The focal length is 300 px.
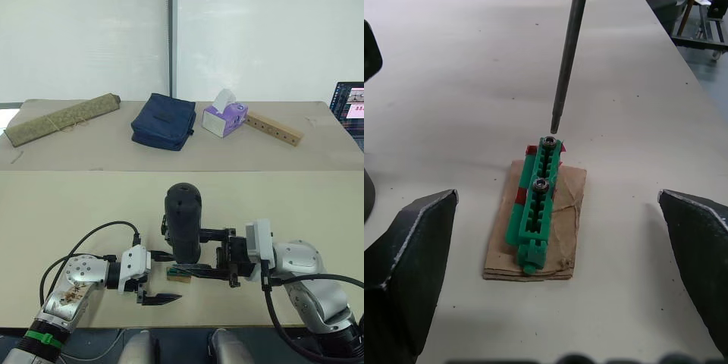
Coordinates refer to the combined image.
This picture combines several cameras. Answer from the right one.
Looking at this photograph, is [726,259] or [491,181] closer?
[726,259]

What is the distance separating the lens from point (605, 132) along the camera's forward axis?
0.467ft

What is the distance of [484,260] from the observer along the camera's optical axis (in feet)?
0.312

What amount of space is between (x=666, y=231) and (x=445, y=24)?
0.218 metres

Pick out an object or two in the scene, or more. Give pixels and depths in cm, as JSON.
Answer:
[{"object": "small tan-and-green block", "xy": [537, 216], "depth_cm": 9.4}]

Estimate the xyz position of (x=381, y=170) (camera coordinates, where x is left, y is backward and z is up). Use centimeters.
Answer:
(6.6, -12.0, 0.5)

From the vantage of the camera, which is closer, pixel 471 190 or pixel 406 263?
pixel 406 263

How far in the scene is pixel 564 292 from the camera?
8.9cm

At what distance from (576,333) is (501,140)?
85 mm

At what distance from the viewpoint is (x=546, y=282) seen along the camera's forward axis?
9.1 centimetres

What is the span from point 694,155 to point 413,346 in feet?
0.409

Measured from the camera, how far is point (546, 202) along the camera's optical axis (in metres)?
0.092

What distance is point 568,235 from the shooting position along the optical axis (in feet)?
0.327

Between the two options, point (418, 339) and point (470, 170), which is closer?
point (418, 339)

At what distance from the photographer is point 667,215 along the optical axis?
100mm

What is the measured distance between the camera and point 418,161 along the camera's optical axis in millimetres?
124

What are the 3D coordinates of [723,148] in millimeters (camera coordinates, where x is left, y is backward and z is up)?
(-79, -138, 15)

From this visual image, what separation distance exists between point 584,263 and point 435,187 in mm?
62
